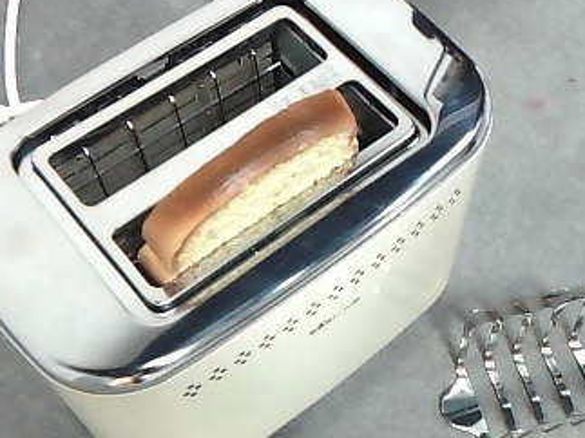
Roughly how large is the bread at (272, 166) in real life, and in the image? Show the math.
Real size ≈ 10.9 cm
Endpoints: (137, 253), (352, 115)
Apparent size = sqrt((352 - 137)^2 + (253 - 115)^2) = 255 px
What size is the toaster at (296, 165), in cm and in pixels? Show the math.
Real size ≈ 24.9 cm
Endpoints: (28, 357), (460, 49)
Apparent size = sqrt((460 - 28)^2 + (357 - 49)^2) = 531 px
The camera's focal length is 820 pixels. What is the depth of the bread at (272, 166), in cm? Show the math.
Depth = focal length * real size / apparent size = 820 * 10.9 / 255 = 35.1 cm
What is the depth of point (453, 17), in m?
0.657
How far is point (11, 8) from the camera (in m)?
0.654
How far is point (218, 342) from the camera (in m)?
0.343
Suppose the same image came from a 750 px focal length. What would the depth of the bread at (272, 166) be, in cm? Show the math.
Depth = focal length * real size / apparent size = 750 * 10.9 / 255 = 32.1 cm
